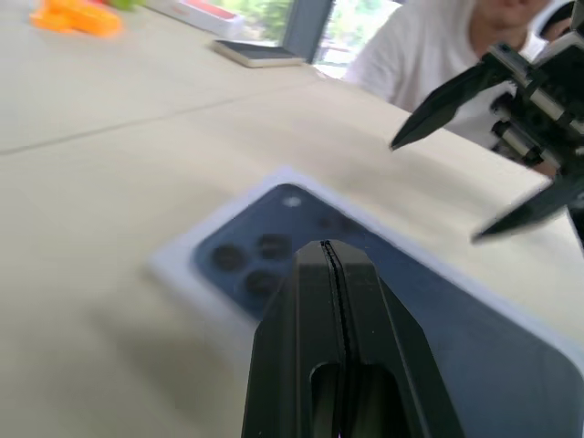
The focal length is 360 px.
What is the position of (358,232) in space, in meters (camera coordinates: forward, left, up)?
(0.178, -0.033, -0.005)

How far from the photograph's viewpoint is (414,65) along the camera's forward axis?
2.697 feet

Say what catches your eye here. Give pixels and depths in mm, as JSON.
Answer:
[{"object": "white shirt", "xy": [410, 64], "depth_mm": 820}]

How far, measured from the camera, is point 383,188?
29.6cm

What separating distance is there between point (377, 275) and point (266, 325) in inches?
1.00

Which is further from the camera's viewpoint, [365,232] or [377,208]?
[377,208]

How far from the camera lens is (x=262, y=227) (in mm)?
160

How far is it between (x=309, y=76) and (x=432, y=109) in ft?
1.243

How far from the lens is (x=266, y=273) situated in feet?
0.447

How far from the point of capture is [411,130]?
0.234 m

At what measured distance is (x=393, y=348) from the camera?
6.1cm

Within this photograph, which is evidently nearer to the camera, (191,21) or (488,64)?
(488,64)

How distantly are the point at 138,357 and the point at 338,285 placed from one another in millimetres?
87

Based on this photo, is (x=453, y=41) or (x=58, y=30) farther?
(x=453, y=41)

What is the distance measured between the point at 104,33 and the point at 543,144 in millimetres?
418

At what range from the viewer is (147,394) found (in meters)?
0.114

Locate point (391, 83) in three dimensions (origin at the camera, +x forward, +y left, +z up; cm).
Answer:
(83.2, -23.2, 32.2)

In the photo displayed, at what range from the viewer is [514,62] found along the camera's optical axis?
0.205m
